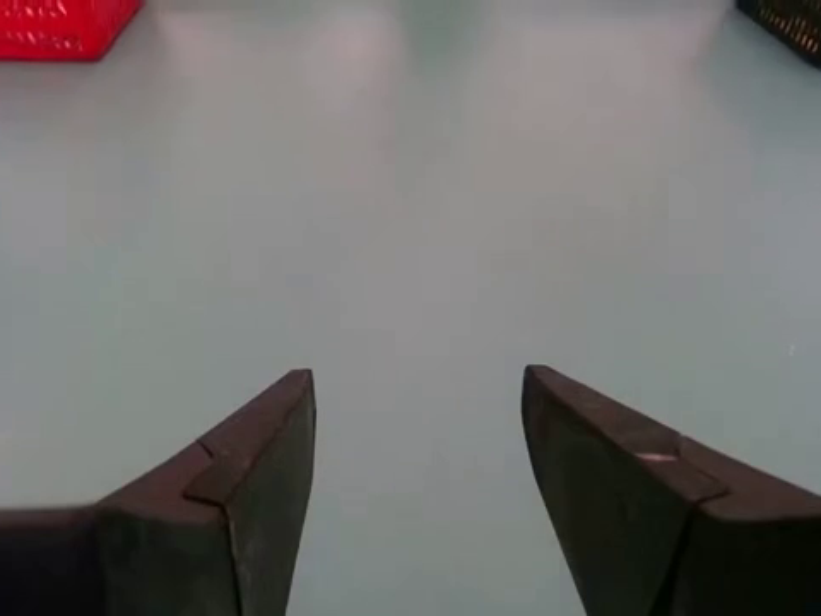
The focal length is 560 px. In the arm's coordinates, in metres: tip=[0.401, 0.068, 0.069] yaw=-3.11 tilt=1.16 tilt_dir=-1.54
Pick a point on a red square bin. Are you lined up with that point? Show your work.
Red square bin: at (0, 28)
Where the gripper would land if lowered straight down: (401, 557)
Offset right in the image ≈ -0.246 m
Offset up in the image ≈ 0.312 m
Image right, in the arm's axes = (cos(yaw), sin(yaw)) = (cos(-3.11), sin(-3.11)) = (-1.000, -0.032)
Image up, in the arm's axes = (-sin(yaw), cos(yaw)) = (0.032, -1.000)
Move = offset right · image right + offset up · image up = -0.246 · (-1.000, -0.032) + 0.312 · (0.032, -1.000) = (0.256, -0.304) m
Goal = tip + move = (0.401, 0.068) + (0.256, -0.304) = (0.657, -0.236) m
Distance to move = √(0.256² + (-0.304)²) = 0.397 m
Lined up (within 0.02 m)? 0.397 ≥ 0.02, so no
